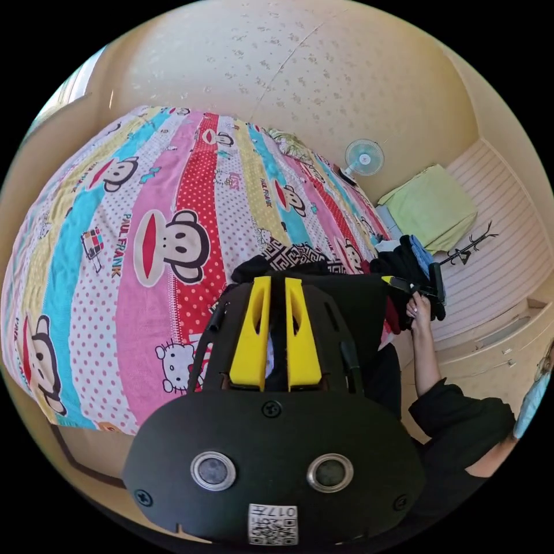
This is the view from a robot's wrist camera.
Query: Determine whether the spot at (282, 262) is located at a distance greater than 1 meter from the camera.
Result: no
